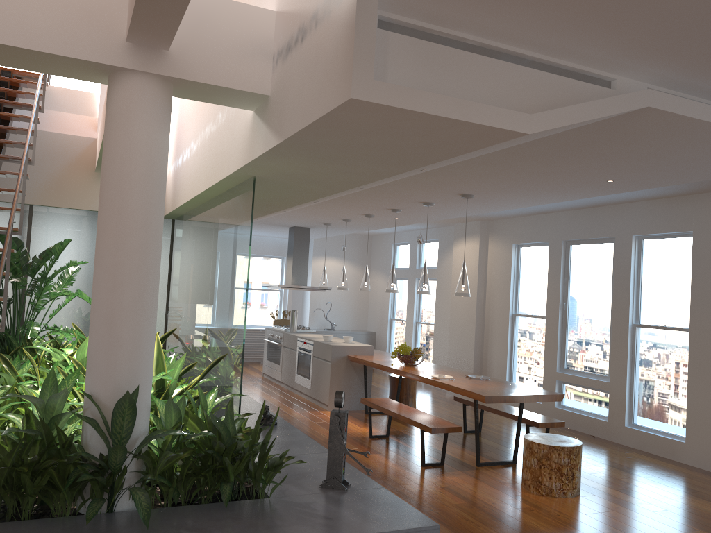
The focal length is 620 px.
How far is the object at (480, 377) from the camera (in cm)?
635.6
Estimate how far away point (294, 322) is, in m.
9.561
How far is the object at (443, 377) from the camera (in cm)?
622.3
